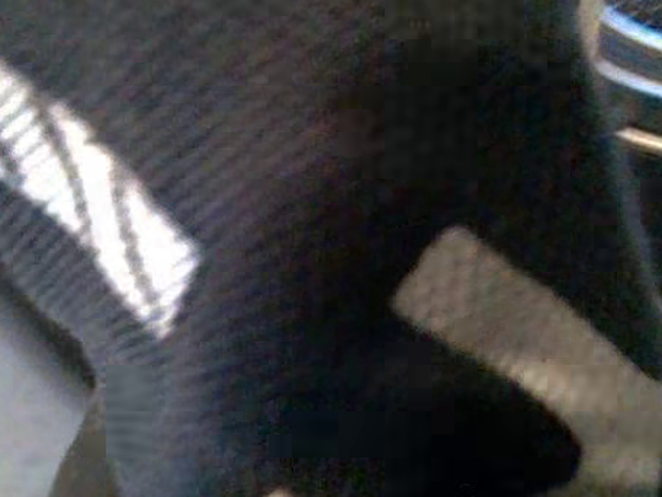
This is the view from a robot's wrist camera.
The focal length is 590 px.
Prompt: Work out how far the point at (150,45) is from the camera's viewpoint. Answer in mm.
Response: Roughly 53 mm from the viewpoint.

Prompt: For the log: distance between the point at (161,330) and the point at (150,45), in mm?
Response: My estimate is 27 mm.

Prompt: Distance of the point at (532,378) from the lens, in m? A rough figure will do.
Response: That's 0.06 m.

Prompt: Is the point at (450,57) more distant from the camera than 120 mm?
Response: nope

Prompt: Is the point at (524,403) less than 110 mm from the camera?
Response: yep

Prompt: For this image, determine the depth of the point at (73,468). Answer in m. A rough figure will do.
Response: 0.07 m or so.

